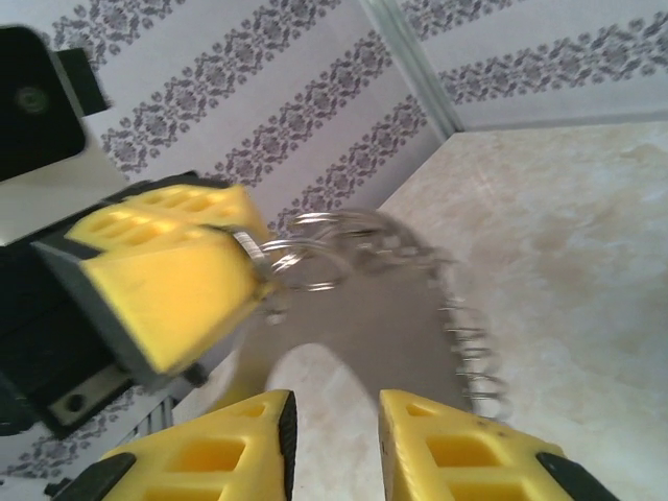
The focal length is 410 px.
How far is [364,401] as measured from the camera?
0.435 meters

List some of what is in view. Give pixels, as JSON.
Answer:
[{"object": "keyring", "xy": [386, 313]}]

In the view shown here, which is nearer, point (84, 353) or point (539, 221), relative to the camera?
point (84, 353)

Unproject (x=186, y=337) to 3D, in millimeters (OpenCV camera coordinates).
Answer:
(-36, 20, 100)

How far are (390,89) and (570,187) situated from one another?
40.4 cm

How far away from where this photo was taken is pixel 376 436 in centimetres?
39.3

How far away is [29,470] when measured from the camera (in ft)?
2.113

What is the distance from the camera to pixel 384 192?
0.806 m

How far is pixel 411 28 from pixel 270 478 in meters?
0.795

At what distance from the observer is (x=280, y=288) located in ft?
0.359

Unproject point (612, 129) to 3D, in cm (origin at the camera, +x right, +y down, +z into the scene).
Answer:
(34.5, -15.5, 50.4)

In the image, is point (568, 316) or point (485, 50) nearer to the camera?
point (568, 316)

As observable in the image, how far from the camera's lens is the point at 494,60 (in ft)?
2.079

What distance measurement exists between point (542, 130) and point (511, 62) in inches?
4.52

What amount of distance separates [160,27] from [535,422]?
26.56 inches

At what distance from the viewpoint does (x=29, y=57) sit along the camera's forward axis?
5.03 inches

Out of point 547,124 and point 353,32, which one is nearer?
point 547,124

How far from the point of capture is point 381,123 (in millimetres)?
772
